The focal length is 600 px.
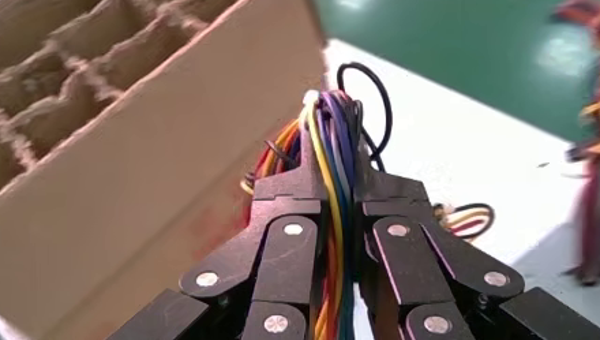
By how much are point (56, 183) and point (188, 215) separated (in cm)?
15.1

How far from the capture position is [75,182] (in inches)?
18.70

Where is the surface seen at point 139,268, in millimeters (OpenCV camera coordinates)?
(-155, 95, 575)

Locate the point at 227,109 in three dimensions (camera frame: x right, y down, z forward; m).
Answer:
(-0.069, -0.056, 0.555)

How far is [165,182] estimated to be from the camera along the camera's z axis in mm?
543

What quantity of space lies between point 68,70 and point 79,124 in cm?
7.6

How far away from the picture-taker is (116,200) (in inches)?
20.19

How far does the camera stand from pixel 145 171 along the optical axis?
0.52 meters

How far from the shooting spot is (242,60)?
540 mm

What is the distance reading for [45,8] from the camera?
2.116ft

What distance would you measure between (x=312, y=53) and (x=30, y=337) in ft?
1.22

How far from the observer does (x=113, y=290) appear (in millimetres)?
563

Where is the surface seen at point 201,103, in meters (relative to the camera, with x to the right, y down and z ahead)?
(-0.088, -0.060, 0.527)

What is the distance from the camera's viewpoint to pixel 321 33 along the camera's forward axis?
601mm

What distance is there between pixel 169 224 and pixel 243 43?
188 mm

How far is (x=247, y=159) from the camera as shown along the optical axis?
0.61m
